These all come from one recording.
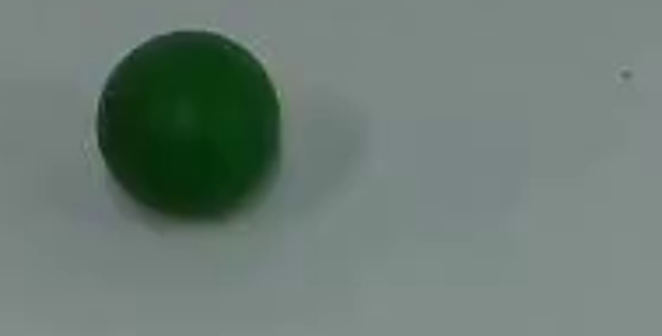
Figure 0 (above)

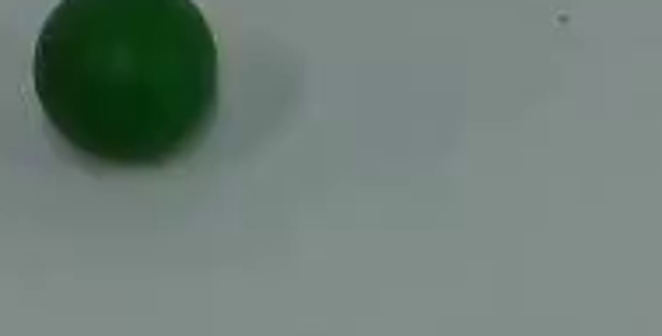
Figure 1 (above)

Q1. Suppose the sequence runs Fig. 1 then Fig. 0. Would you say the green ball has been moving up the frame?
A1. no

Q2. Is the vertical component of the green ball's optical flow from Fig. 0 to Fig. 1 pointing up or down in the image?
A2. up

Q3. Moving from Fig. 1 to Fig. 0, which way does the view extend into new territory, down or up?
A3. up

